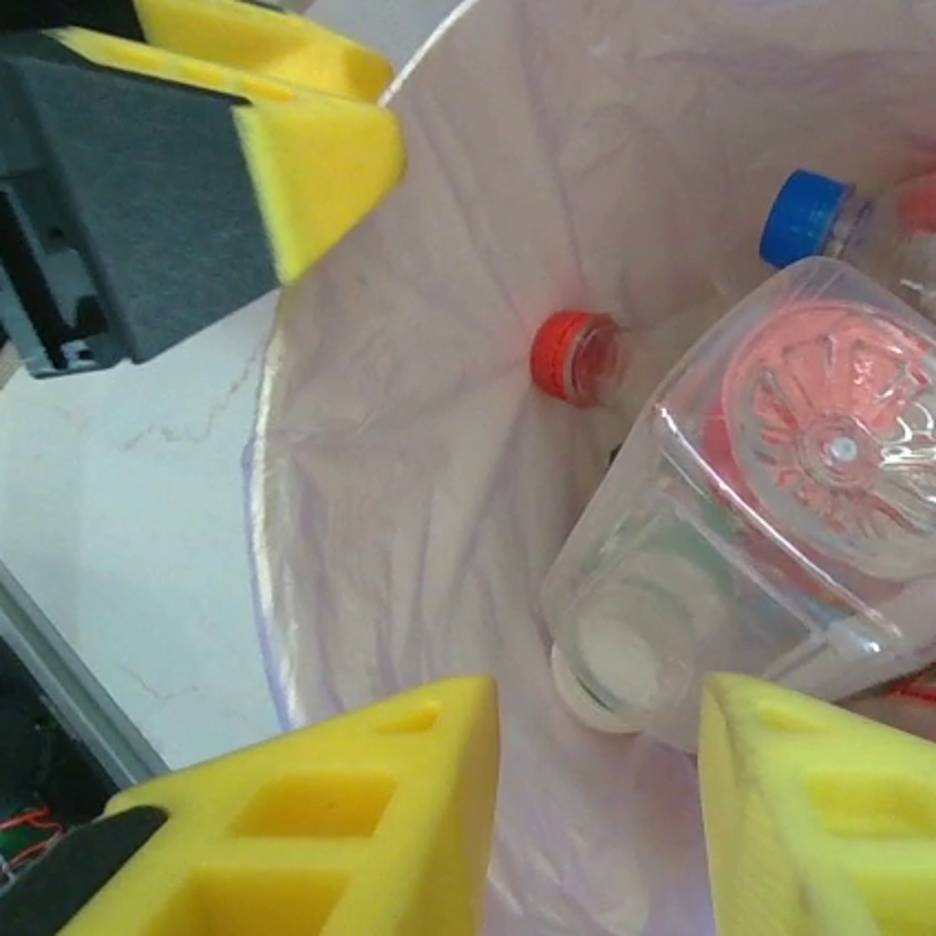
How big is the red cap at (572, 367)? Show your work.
Actual span ≈ 3.0 cm
Edge pixels: (572, 312), (572, 402)
Span in pixels = 402 − 312 = 90 px
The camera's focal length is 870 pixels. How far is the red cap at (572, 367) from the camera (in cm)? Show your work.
Distance from the camera = focal length × actual span ÷ span in pixels = 870 × 3.0 ÷ 90 = 29.0 cm
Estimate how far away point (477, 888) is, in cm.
8.2
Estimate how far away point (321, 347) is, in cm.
19.6
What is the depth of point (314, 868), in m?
0.058
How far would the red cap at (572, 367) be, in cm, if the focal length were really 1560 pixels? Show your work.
Distance from the camera = focal length × actual span ÷ span in pixels = 1560 × 3.0 ÷ 90 = 52.0 cm
